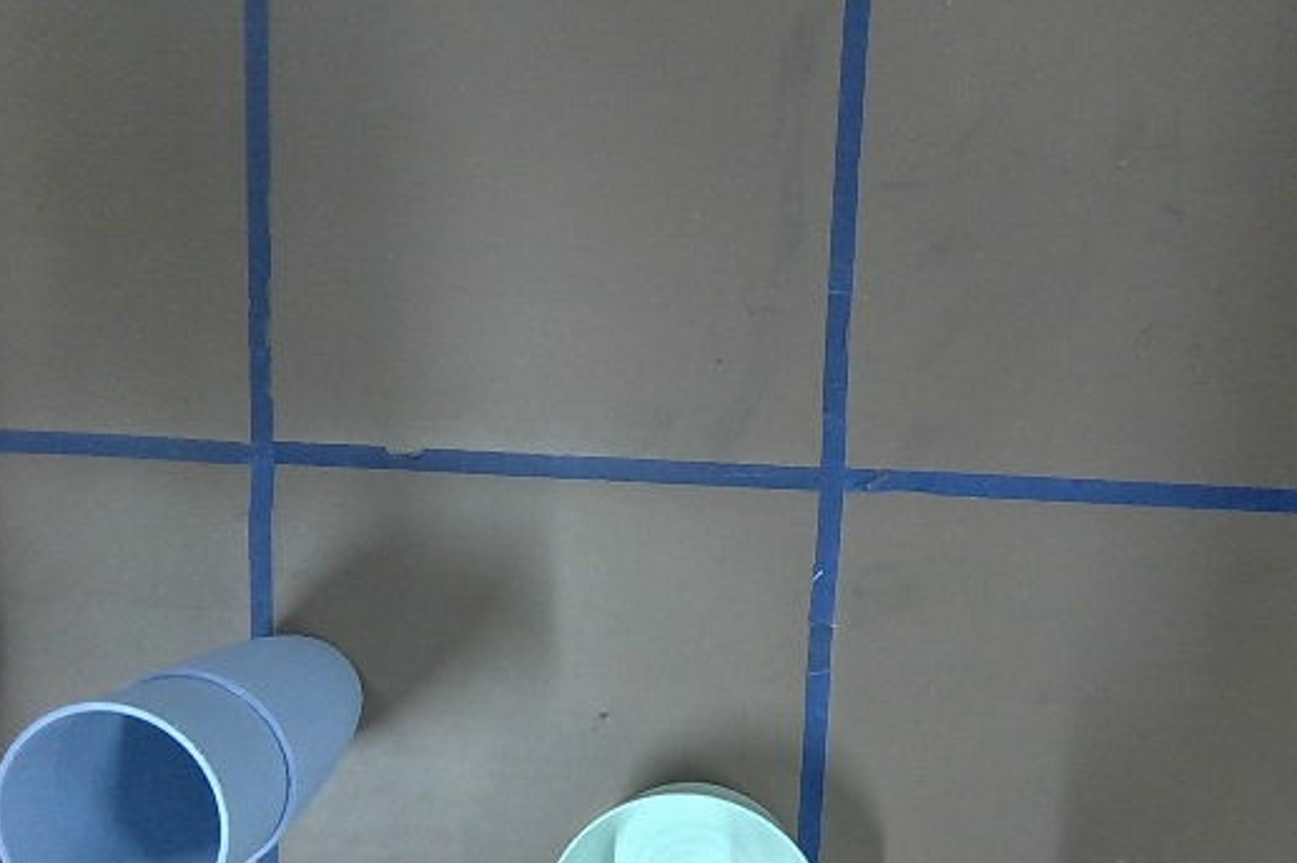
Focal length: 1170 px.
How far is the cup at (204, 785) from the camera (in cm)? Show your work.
Real size ≈ 13.1 cm
Opposite edges: (1, 860), (352, 732)
Apparent size = sqrt((352 - 1)^2 + (860 - 732)^2) = 374 px
Depth = focal length * real size / apparent size = 1170 * 13.1 / 374 = 41.0 cm
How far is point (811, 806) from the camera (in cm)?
51.3
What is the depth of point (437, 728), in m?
0.517
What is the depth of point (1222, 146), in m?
0.457
